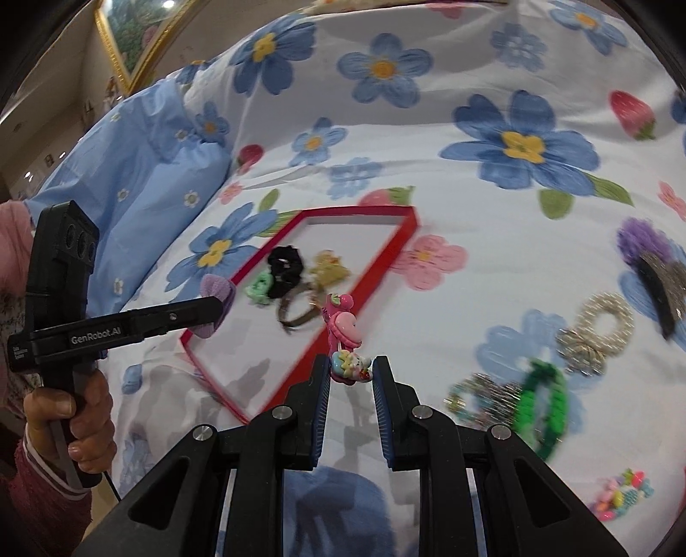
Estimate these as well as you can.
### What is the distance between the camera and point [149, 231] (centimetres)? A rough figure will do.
I'd estimate 56 centimetres.

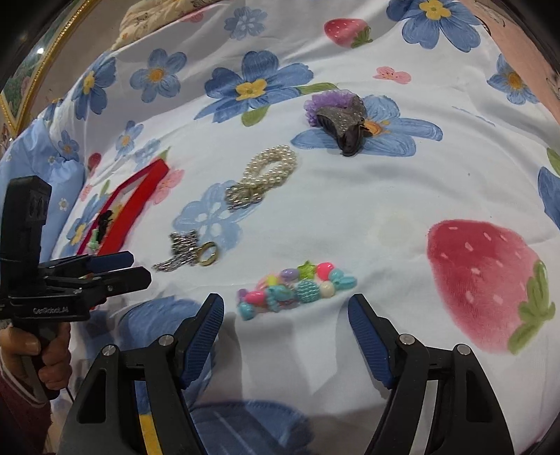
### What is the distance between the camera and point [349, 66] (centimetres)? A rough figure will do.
I'd estimate 34 centimetres.

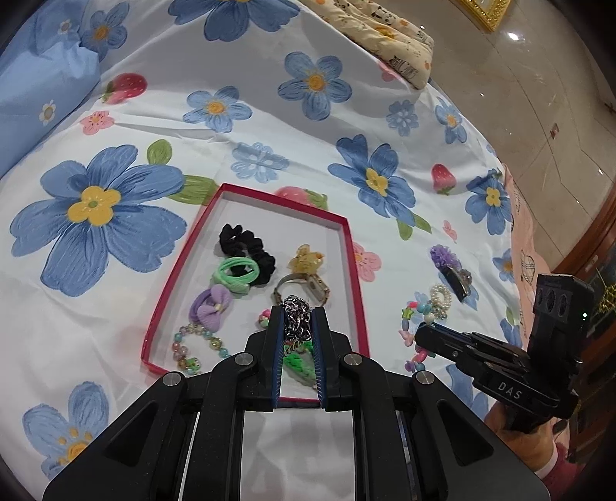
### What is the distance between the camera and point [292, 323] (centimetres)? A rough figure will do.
I'd estimate 12 centimetres.

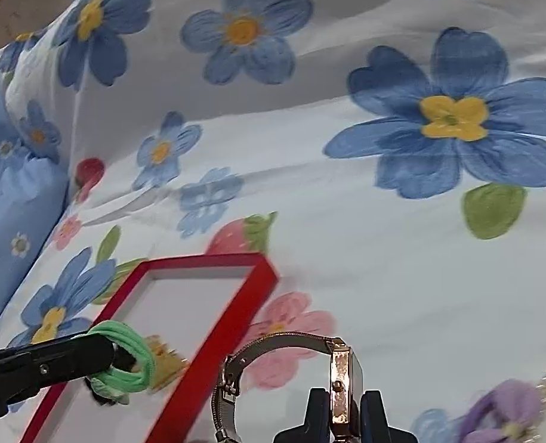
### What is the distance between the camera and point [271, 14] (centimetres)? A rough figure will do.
I'd estimate 44 centimetres.

